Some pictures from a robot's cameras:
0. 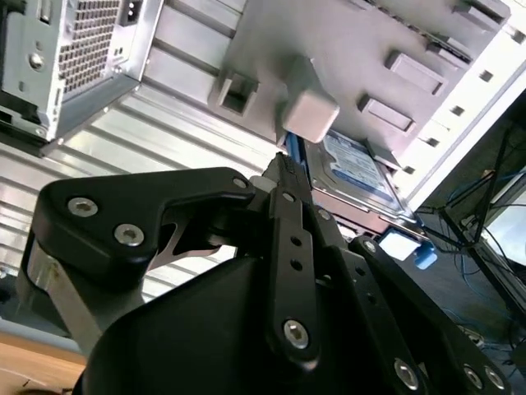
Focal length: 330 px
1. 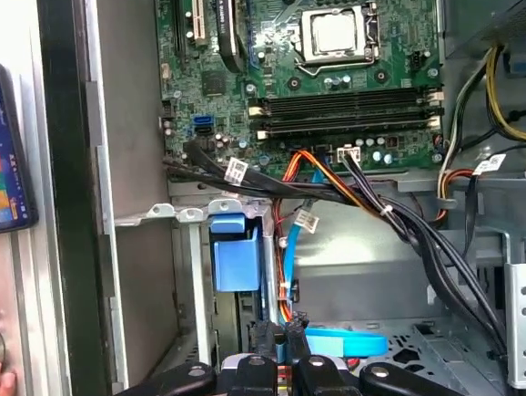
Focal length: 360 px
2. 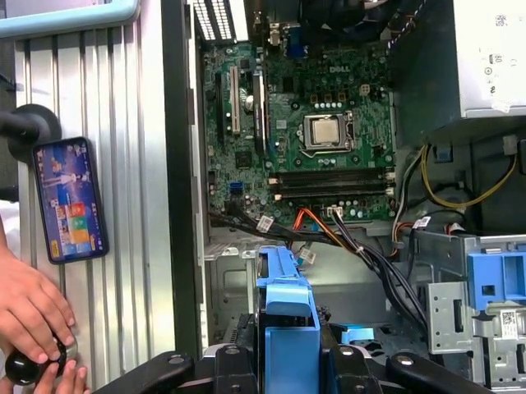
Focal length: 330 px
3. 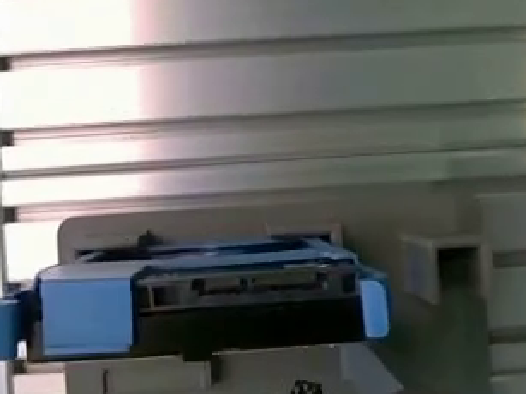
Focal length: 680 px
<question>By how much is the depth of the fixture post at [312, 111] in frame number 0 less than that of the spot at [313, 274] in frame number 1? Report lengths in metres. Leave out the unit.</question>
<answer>0.142</answer>
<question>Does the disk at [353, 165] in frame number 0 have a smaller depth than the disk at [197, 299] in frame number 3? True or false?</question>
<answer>false</answer>
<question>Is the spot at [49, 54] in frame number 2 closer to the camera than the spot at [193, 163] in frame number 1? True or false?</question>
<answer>false</answer>
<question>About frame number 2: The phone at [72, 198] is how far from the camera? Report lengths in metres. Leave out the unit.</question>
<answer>0.437</answer>
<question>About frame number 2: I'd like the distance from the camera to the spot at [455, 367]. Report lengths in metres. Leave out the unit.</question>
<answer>0.295</answer>
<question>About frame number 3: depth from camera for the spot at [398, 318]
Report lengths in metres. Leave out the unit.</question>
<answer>0.355</answer>
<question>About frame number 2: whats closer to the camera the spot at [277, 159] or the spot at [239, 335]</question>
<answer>spot at [239, 335]</answer>
